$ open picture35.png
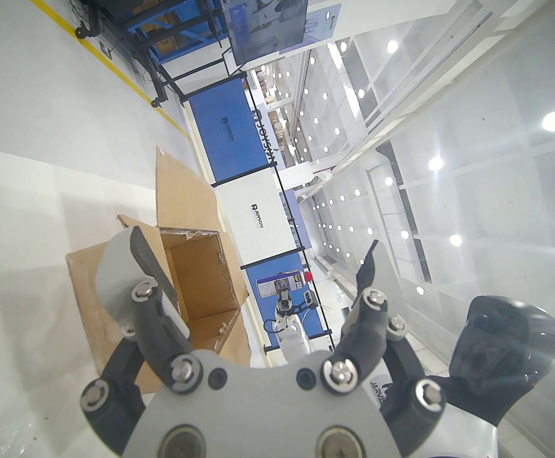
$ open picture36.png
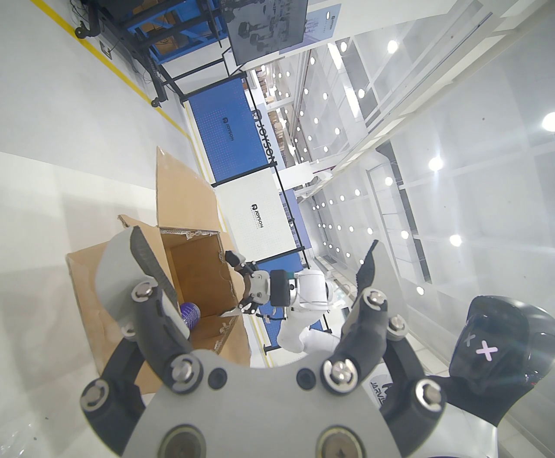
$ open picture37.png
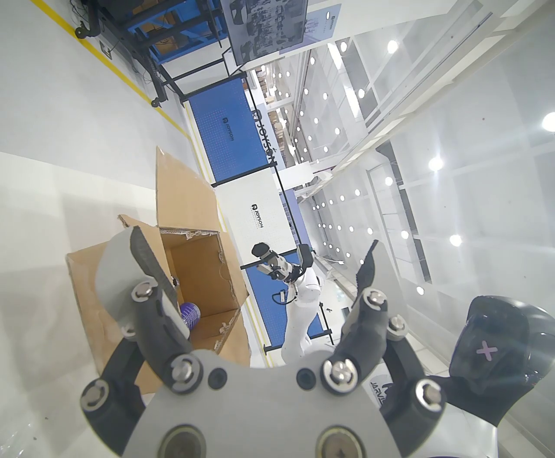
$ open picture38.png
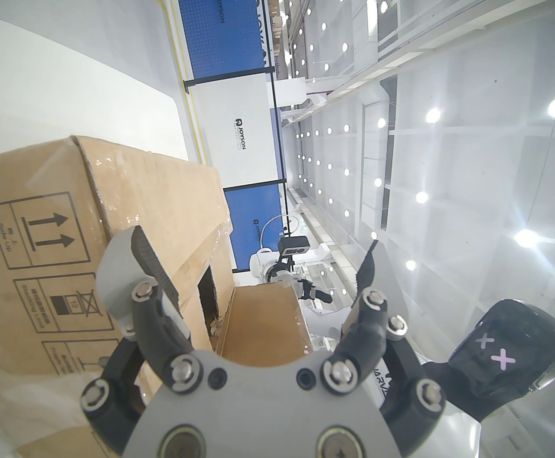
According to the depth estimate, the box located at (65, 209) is 0.3ft from the camera.
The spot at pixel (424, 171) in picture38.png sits 13.2ft from the camera.
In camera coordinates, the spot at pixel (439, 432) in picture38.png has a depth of 1.1ft.
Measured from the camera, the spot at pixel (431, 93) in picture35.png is 11.4ft away.
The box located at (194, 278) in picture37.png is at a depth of 1.9ft.
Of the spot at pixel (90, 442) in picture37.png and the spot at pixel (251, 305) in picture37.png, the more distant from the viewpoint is the spot at pixel (251, 305) in picture37.png.
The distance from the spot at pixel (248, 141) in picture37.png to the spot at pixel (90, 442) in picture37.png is 11.0ft.
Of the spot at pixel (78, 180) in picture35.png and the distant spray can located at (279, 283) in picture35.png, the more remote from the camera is the distant spray can located at (279, 283) in picture35.png.
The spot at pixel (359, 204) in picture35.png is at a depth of 21.4ft.
